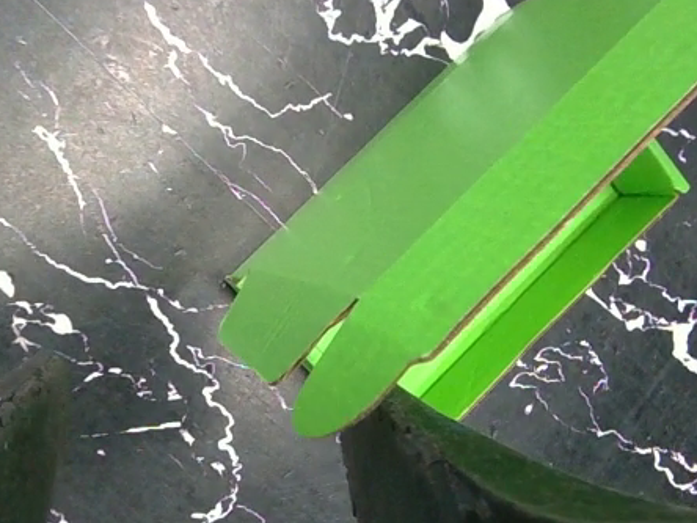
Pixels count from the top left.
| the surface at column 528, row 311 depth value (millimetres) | 239 |
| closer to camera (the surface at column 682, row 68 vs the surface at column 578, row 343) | surface at column 682, row 68 |
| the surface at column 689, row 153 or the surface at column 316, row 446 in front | surface at column 316, row 446 |
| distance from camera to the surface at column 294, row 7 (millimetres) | 219 |
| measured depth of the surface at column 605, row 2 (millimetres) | 159 |
